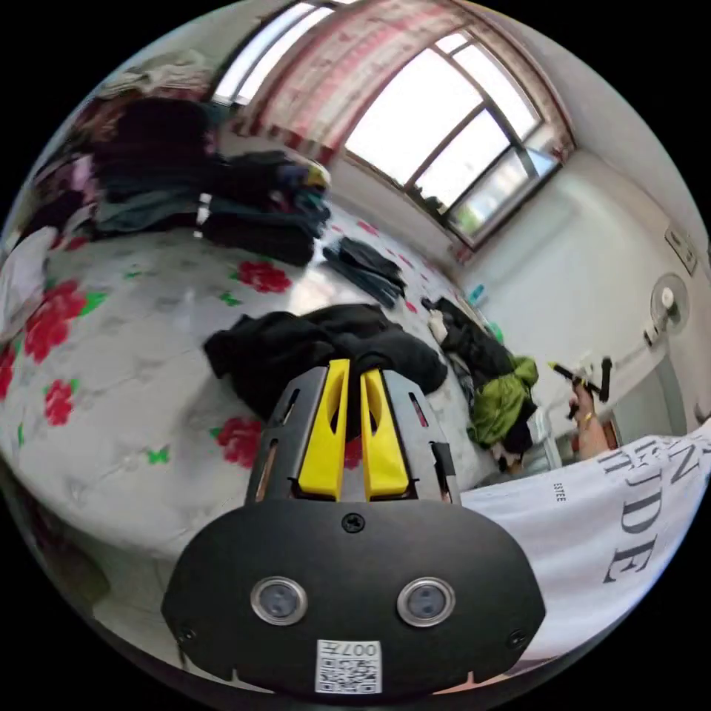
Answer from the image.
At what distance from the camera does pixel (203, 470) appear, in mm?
Its depth is about 238 mm.
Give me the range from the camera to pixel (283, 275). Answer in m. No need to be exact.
That's 0.61 m.
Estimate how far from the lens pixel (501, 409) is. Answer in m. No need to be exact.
Roughly 0.65 m from the viewpoint.
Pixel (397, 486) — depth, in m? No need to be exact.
Somewhere near 0.06 m.
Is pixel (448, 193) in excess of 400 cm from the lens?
No
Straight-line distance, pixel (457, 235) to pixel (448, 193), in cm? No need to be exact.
Best guess: 61 cm.
